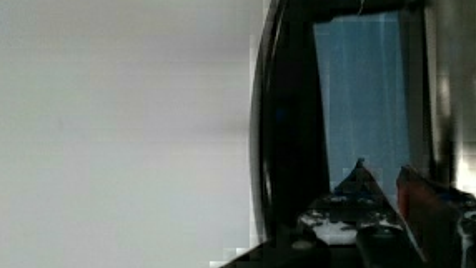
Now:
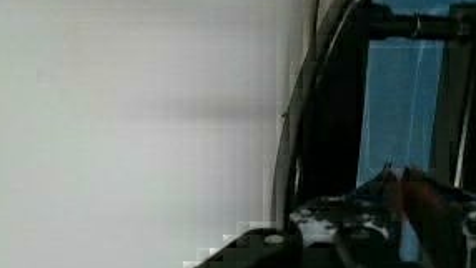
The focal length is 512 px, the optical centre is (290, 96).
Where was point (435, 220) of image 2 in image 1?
on the gripper
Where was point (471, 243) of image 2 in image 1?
on the gripper
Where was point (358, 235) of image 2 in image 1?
on the gripper
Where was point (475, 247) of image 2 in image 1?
on the gripper
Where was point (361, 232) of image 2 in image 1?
on the gripper
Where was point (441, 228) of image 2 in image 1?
on the gripper
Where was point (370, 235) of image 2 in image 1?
on the gripper
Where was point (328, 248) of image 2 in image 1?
on the gripper
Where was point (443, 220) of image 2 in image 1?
on the gripper
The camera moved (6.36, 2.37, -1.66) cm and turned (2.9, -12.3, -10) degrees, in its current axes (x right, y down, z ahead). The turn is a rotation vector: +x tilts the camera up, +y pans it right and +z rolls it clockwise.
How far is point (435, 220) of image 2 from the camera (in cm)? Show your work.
In image 1: it moves with the camera, so can't triangulate
Depth ~ 14.5 cm
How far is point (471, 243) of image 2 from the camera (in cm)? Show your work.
In image 1: it moves with the camera, so can't triangulate
Depth ~ 12.6 cm
